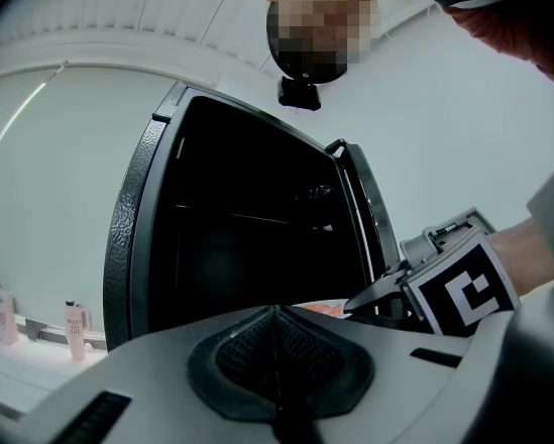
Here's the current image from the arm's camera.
Q1. What is the true 3D distance from pixel <273, 105> to pixel <263, 94> in centimetres? A rough figure will do.
A1. about 16 centimeters

Q2. Point to the open fridge door.
A2. <365, 218>

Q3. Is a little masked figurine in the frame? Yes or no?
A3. no

